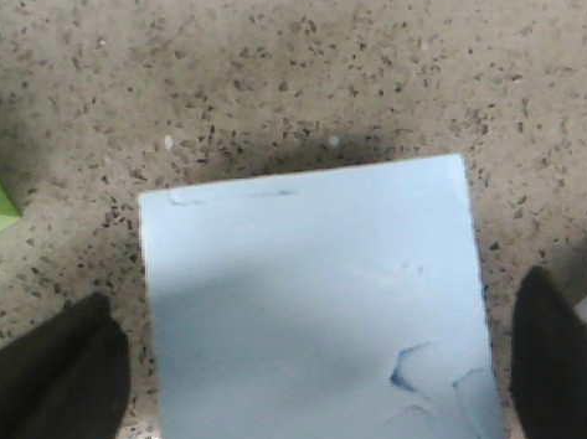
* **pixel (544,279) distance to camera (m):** 0.098
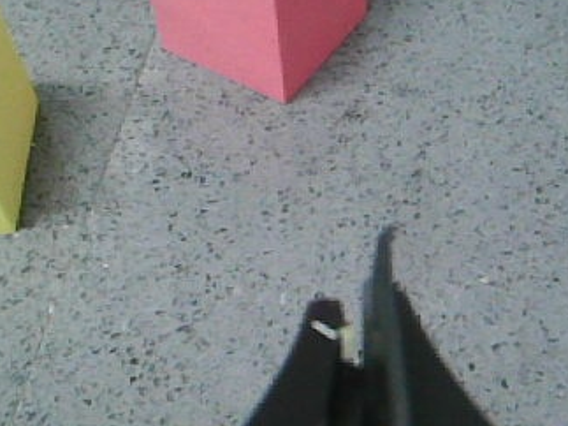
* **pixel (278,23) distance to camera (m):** 0.291
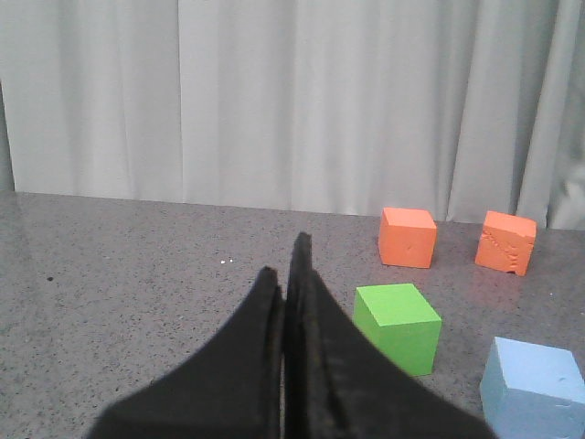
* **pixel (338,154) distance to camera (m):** 0.726
